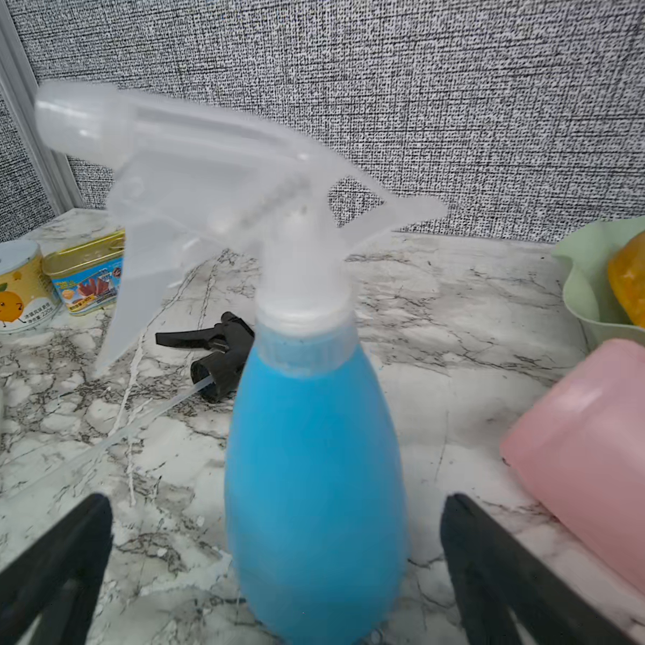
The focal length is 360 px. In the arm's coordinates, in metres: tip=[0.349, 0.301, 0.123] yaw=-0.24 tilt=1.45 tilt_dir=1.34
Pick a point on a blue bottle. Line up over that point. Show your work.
Blue bottle: at (315, 474)
Going straight down, the gripper lands at: (301, 608)
Error right in the picture ≈ 0.010 m
Error up in the picture ≈ 0.016 m
Picture right, in the arm's axes = (cos(yaw), sin(yaw)) = (cos(-0.24), sin(-0.24)) = (0.971, -0.238)
Picture up, in the arm's axes = (-sin(yaw), cos(yaw)) = (0.238, 0.971)
Move = error right · picture right + error up · picture up = 0.010 · (0.971, -0.238) + 0.016 · (0.238, 0.971) = (0.014, 0.013) m
Target = tip + move = (0.349, 0.301) + (0.014, 0.013) = (0.363, 0.314) m
Length of the move = √(0.014² + 0.013²) = 0.019 m
Lined up before the move (within 0.02 m)? 0.019 < 0.02, so yes
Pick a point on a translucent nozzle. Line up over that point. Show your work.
Translucent nozzle: at (224, 166)
Going straight down, the gripper lands at: (301, 608)
Error right in the picture ≈ -0.004 m
Error up in the picture ≈ 0.039 m
Picture right, in the arm's axes = (cos(yaw), sin(yaw)) = (cos(-0.24), sin(-0.24)) = (0.971, -0.238)
Picture up, in the arm's axes = (-sin(yaw), cos(yaw)) = (0.238, 0.971)
Move = error right · picture right + error up · picture up = -0.004 · (0.971, -0.238) + 0.039 · (0.238, 0.971) = (0.005, 0.039) m
Target = tip + move = (0.349, 0.301) + (0.005, 0.039) = (0.354, 0.340) m
Length of the move = √(0.005² + 0.039²) = 0.039 m
Lined up before the move (within 0.02 m)? 0.039 ≥ 0.02, so no
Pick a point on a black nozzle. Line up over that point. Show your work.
Black nozzle: at (218, 346)
Going straight down, the gripper lands at: (301, 608)
Error right in the picture ≈ -0.066 m
Error up in the picture ≈ 0.190 m
Picture right, in the arm's axes = (cos(yaw), sin(yaw)) = (cos(-0.24), sin(-0.24)) = (0.971, -0.238)
Picture up, in the arm's axes = (-sin(yaw), cos(yaw)) = (0.238, 0.971)
Move = error right · picture right + error up · picture up = -0.066 · (0.971, -0.238) + 0.190 · (0.238, 0.971) = (-0.019, 0.200) m
Target = tip + move = (0.349, 0.301) + (-0.019, 0.200) = (0.330, 0.501) m
Length of the move = √((-0.019)² + 0.200²) = 0.201 m
Lined up before the move (within 0.02 m)? 0.201 ≥ 0.02, so no
